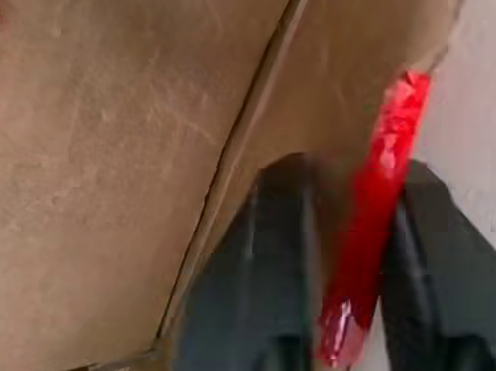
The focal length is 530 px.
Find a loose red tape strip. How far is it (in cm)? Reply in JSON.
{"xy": [369, 204], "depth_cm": 7.1}
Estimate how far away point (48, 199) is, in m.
0.09
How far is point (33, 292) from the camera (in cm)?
9.6
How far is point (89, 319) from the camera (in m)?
0.11
